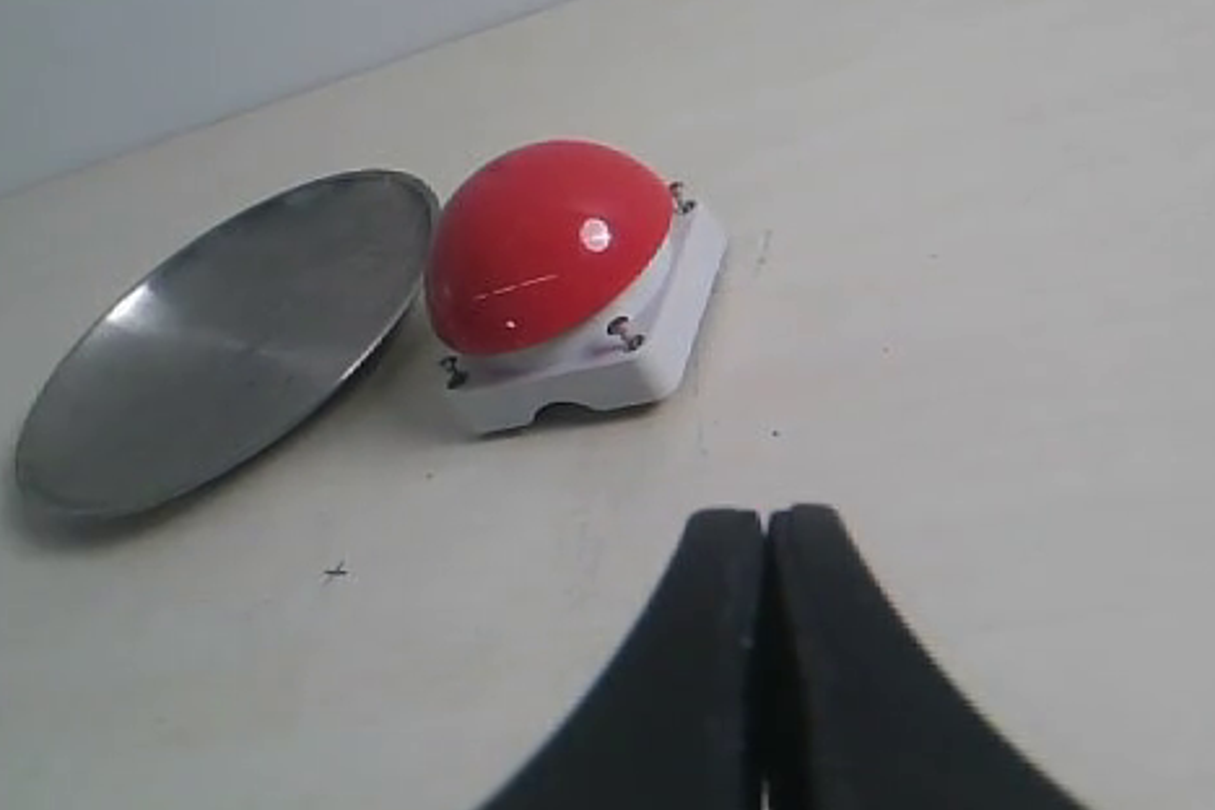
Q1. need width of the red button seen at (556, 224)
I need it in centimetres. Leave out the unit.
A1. 8.7

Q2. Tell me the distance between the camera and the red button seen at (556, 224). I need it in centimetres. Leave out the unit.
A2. 41.1

